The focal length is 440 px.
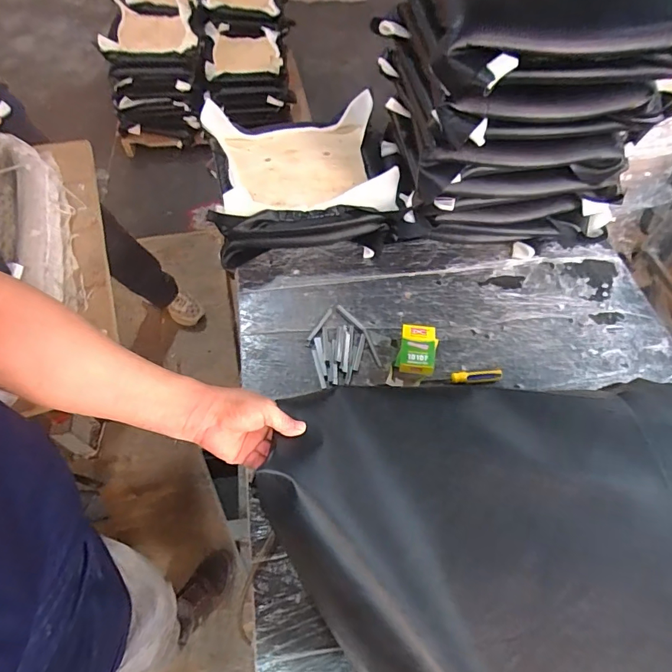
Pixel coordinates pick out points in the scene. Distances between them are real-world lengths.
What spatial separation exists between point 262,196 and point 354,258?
30.6 centimetres

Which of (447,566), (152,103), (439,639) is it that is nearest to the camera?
(439,639)

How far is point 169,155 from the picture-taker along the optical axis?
8.303 ft

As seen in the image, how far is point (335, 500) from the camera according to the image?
530 millimetres

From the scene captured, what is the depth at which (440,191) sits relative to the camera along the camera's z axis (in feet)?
3.317

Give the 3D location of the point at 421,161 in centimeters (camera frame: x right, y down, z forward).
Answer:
(19.6, -40.1, 100.8)

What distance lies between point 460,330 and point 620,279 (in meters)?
0.499

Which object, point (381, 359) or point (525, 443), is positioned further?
point (381, 359)

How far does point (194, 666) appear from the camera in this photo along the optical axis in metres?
1.106

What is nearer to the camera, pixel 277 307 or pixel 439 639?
pixel 439 639

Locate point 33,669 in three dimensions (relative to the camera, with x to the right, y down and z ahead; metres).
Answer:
(-0.220, 0.243, 0.320)

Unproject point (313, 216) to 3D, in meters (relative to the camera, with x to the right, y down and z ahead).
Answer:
(-0.059, -0.311, 1.143)

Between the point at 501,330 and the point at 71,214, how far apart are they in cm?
97.0

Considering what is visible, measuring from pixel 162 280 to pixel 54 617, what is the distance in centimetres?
141.9

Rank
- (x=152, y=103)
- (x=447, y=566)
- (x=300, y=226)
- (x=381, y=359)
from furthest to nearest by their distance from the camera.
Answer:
(x=152, y=103) > (x=300, y=226) > (x=381, y=359) > (x=447, y=566)

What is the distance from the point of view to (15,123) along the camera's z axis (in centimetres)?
87.9

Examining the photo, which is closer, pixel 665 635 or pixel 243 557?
pixel 665 635

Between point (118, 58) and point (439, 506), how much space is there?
2.520 metres

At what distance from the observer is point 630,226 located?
2012mm

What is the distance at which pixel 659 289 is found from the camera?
2053mm

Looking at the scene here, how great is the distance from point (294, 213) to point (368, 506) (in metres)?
0.811

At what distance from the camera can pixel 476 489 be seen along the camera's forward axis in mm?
604

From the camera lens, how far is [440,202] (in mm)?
1041
